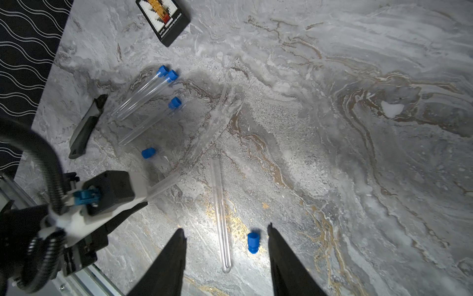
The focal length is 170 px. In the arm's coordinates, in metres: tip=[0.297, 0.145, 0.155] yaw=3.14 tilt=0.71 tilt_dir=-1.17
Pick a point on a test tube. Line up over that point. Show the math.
Test tube: pixel (215, 175)
Going straight down, the gripper lands at: (264, 203)
Offset right in the picture: about -0.074 m
Offset up in the picture: about 0.037 m
Picture right, in the arm's axes = (cos(yaw), sin(yaw)) = (cos(3.14), sin(3.14)) = (-1.000, 0.002)
Picture up, in the arm's axes = (-sin(yaw), cos(yaw)) = (-0.002, -1.000)
Move = offset right * picture right + offset up * picture up = -0.074 * (-1.000, 0.002) + 0.037 * (-0.002, -1.000) = (0.074, -0.037) m
Target = tip + move = (0.297, 0.145) + (0.074, -0.037) = (0.371, 0.108) m
Length of the move = sqrt(0.074^2 + (-0.037)^2) = 0.083 m
Lined up before the move (within 0.02 m)? 0.083 >= 0.02, so no
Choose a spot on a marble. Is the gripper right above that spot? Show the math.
Marble: pixel (326, 93)
Going straight down, the gripper lands at: (264, 203)
Offset right in the picture: about 0.088 m
Offset up in the picture: about 0.138 m
Picture right, in the arm's axes = (cos(yaw), sin(yaw)) = (cos(3.14), sin(3.14)) = (-1.000, 0.002)
Picture up, in the arm's axes = (-sin(yaw), cos(yaw)) = (-0.002, -1.000)
Move = offset right * picture right + offset up * picture up = 0.088 * (-1.000, 0.002) + 0.138 * (-0.002, -1.000) = (-0.088, -0.138) m
Target = tip + move = (0.297, 0.145) + (-0.088, -0.138) = (0.209, 0.007) m
Length of the move = sqrt((-0.088)^2 + (-0.138)^2) = 0.164 m
Lined up (within 0.02 m)? 0.164 >= 0.02, so no
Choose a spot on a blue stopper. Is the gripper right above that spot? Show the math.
Blue stopper: pixel (253, 236)
Going straight down, the gripper lands at: (264, 203)
Offset right in the picture: about -0.014 m
Offset up in the picture: about -0.039 m
Picture right, in the arm's axes = (cos(yaw), sin(yaw)) = (cos(3.14), sin(3.14)) = (-1.000, 0.002)
Picture up, in the arm's axes = (-sin(yaw), cos(yaw)) = (-0.002, -1.000)
Move = offset right * picture right + offset up * picture up = -0.014 * (-1.000, 0.002) + (-0.039) * (-0.002, -1.000) = (0.014, 0.039) m
Target = tip + move = (0.297, 0.145) + (0.014, 0.039) = (0.311, 0.184) m
Length of the move = sqrt(0.014^2 + 0.039^2) = 0.041 m
Lined up (within 0.02 m)? 0.041 >= 0.02, so no
